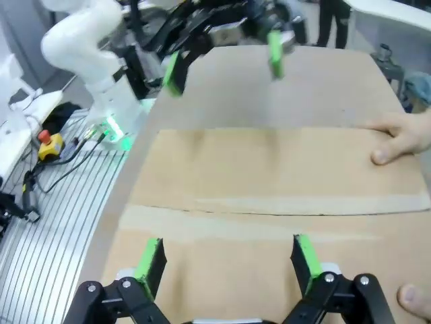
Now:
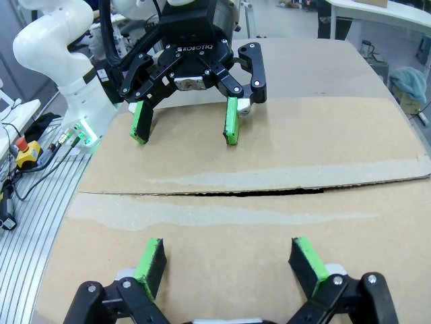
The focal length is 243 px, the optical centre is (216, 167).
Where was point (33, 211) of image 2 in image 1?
[57, 204]
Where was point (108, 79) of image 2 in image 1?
[127, 67]
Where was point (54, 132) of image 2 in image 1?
[76, 125]
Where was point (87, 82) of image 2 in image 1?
[115, 81]
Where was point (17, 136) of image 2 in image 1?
[39, 128]
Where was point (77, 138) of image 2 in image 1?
[103, 134]
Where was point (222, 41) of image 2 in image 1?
moved
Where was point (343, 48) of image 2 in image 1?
[364, 61]
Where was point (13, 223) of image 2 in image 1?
[37, 216]
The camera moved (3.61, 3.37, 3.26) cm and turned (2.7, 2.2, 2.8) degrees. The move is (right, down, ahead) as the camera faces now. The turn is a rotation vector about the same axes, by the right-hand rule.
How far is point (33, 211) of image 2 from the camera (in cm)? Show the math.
Same point in image 1: (57, 204)
Lens distortion: too large to triangulate
Estimated depth ≈ 51.9 cm
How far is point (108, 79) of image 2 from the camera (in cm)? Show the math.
Same point in image 1: (127, 67)
Lens distortion: too large to triangulate
Estimated depth ≈ 173.9 cm
